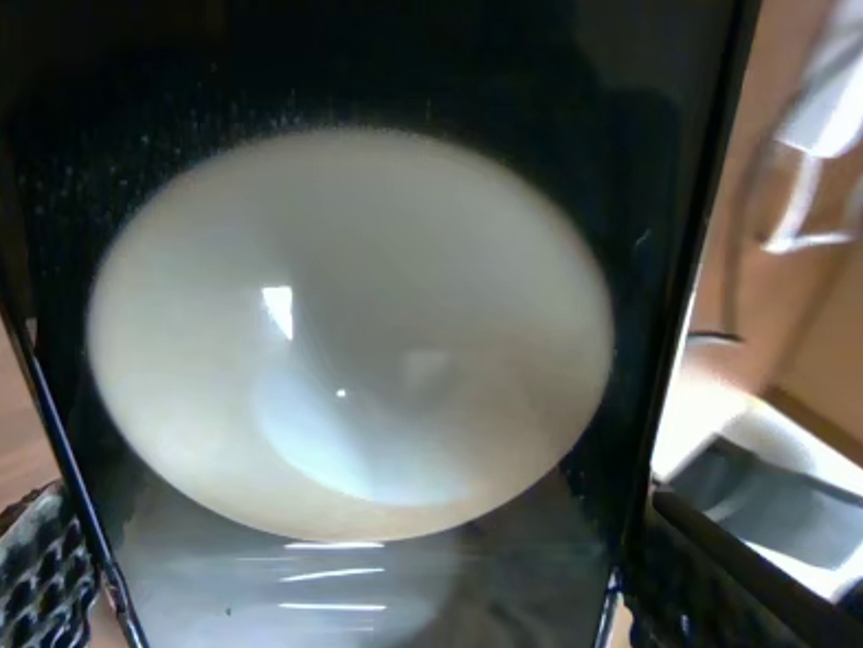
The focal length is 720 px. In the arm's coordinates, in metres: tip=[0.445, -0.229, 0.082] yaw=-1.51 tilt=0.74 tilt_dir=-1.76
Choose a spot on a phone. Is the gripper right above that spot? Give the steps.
Phone: at (141, 27)
Going straight down, the gripper lands at: (367, 526)
Error right in the image ≈ -0.012 m
Error up in the image ≈ 0.065 m
Image right, in the arm's axes = (cos(yaw), sin(yaw)) = (cos(-1.51), sin(-1.51)) = (0.061, -0.998)
Image up, in the arm's axes = (-sin(yaw), cos(yaw)) = (0.998, 0.061)
Move = error right × image right + error up × image up = -0.012 × (0.061, -0.998) + 0.065 × (0.998, 0.061) = (0.064, 0.016) m
Target = tip + move = (0.445, -0.229) + (0.064, 0.016) = (0.509, -0.213) m
Distance to move = √(0.064² + 0.016²) = 0.066 m
Lined up (within 0.02 m)? 0.066 ≥ 0.02, so no
